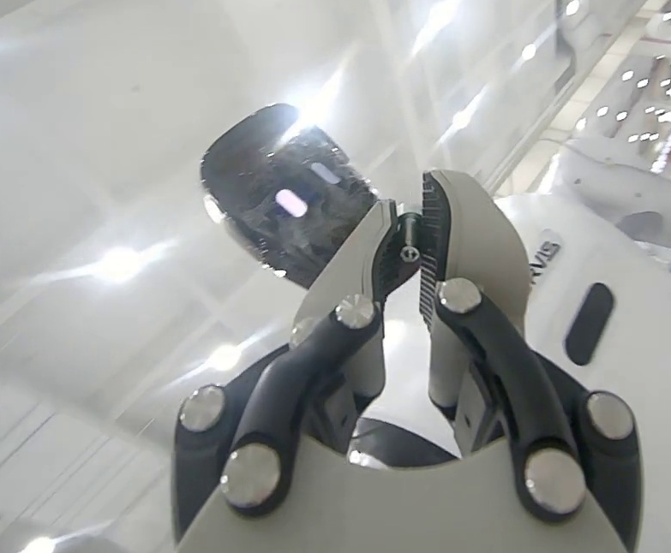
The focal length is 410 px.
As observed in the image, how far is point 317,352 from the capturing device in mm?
84

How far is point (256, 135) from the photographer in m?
0.44

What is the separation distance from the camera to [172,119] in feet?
9.50

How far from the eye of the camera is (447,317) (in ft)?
0.28

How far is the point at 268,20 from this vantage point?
2808 mm

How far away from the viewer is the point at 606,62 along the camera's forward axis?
4768 mm

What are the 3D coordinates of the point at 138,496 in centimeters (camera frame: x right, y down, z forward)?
(-181.2, 203.7, 438.5)

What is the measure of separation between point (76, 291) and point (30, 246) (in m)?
0.44

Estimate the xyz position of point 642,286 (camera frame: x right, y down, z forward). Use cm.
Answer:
(24.0, 1.1, 29.3)

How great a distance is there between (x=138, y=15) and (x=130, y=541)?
454.2cm

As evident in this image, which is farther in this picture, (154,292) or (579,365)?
(154,292)

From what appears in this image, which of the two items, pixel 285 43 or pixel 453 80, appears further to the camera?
pixel 453 80

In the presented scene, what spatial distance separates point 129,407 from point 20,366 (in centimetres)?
96.5

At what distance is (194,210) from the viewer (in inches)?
130.78

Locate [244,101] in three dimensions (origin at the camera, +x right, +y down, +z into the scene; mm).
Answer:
(-681, -1338, 3075)

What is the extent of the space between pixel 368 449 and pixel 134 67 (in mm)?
3019

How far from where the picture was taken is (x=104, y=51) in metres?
2.49

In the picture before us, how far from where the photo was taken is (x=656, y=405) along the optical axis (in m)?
0.26

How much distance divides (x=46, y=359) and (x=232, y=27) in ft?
9.12

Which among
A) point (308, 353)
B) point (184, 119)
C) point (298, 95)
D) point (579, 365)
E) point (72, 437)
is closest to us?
point (308, 353)

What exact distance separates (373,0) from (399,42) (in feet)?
1.66

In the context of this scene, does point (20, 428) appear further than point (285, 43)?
Yes

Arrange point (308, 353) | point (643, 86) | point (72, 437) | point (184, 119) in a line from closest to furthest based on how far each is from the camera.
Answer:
1. point (308, 353)
2. point (184, 119)
3. point (72, 437)
4. point (643, 86)
